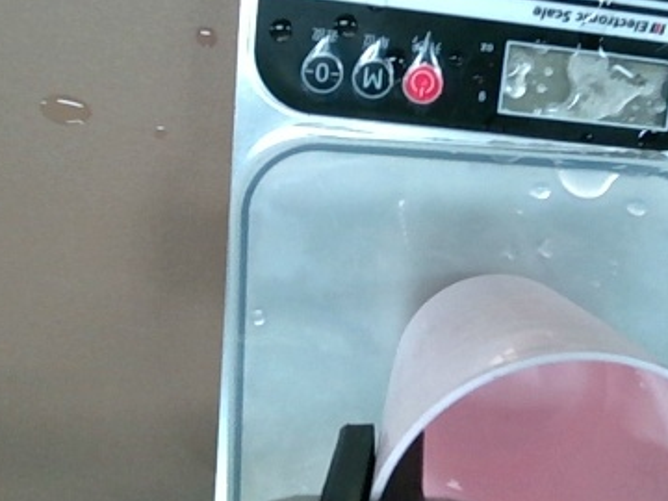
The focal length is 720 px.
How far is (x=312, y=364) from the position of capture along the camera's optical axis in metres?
0.22

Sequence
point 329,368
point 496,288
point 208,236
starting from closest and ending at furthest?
point 496,288 < point 329,368 < point 208,236

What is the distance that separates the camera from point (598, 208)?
7.88 inches

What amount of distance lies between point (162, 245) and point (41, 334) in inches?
1.97

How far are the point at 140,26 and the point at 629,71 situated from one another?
148 mm

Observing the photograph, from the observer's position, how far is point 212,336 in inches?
9.85

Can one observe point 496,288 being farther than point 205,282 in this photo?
No

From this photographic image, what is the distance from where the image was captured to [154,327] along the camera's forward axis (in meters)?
0.25

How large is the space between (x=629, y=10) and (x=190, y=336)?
175 millimetres

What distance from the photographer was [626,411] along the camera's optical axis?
0.18m

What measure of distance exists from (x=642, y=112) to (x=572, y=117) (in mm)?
23

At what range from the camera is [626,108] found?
0.21 metres

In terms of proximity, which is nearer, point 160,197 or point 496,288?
point 496,288

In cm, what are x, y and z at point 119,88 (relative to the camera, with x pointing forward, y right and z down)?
(22.5, -6.5, -5.0)

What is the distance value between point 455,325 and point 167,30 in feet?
0.42

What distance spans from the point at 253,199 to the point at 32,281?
88 mm

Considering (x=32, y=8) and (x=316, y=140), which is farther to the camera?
(x=32, y=8)

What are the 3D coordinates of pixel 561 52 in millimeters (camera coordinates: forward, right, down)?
(202, 67, -58)

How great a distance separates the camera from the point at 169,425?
0.26 metres

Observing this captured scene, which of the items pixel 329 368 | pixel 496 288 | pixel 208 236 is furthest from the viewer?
pixel 208 236

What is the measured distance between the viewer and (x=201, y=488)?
0.27 m

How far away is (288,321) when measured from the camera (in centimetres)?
21.3

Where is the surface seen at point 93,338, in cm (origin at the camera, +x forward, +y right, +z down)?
(25.0, -7.8, 2.8)
